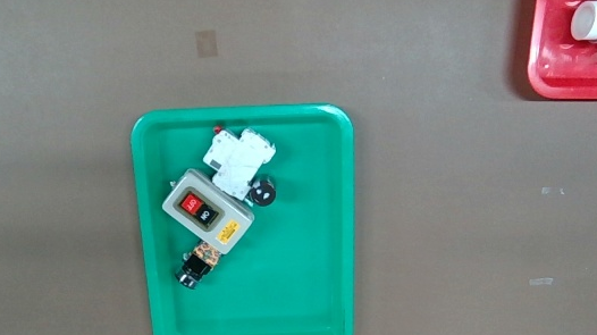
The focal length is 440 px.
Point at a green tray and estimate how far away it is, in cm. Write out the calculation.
Position in the image: (275, 300)
Endpoints: (142, 237), (353, 229)
Size in the image = √((353 − 142)² + (237 − 229)²) = 211 px
True size ≈ 26.3 cm
Depth = focal length × true size / size in the image = 440 × 26.3 / 211 = 54.8 cm
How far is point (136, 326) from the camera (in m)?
0.613
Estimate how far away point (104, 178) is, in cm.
56.0
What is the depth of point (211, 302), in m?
0.604
